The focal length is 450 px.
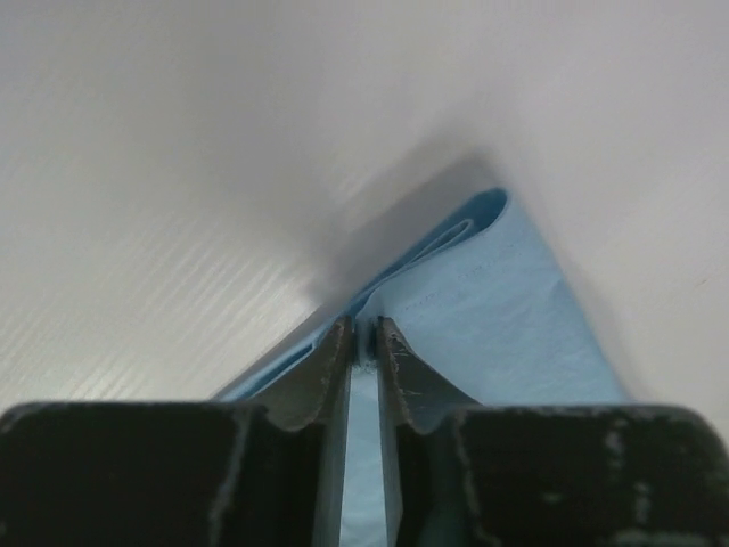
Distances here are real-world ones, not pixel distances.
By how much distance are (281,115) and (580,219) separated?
12.2 cm

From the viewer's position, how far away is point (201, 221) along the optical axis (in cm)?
15.2

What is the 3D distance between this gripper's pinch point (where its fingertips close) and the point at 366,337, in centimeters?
1.9

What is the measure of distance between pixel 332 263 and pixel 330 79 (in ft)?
0.213

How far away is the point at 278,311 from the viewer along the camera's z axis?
0.557 ft

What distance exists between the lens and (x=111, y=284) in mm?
157

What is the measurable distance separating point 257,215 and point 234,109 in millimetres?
36

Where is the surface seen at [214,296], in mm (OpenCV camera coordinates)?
(-59, 6, 165)

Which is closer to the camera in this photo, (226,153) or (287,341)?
(226,153)

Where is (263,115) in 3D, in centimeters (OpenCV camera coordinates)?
(-3.5, -5.5, 14.2)

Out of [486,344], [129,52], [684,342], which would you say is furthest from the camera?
[684,342]

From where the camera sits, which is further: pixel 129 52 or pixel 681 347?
pixel 681 347

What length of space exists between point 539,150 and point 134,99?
14.1cm

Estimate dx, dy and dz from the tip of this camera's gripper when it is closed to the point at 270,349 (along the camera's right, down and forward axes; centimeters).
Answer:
(-3.8, 1.1, 2.7)

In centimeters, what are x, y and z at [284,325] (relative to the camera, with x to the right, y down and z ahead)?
(-3.4, 1.8, 17.2)

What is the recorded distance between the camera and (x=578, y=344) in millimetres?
188

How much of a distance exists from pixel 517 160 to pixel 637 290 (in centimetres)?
8.6

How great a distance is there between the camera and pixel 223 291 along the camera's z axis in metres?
0.164

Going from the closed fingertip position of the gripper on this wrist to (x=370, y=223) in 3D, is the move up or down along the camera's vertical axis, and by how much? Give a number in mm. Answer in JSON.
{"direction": "up", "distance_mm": 39}

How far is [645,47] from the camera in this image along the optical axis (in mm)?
150

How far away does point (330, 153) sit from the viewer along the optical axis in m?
0.150

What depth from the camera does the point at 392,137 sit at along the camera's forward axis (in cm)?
15.0

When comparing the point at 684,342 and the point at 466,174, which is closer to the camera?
the point at 466,174

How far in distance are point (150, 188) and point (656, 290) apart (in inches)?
8.35

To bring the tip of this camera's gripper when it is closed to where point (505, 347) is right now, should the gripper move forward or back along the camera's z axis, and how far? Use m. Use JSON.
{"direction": "forward", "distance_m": 0.033}

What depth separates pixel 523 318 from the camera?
17.7cm

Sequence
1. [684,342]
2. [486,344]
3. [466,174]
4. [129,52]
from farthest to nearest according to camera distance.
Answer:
1. [684,342]
2. [486,344]
3. [466,174]
4. [129,52]
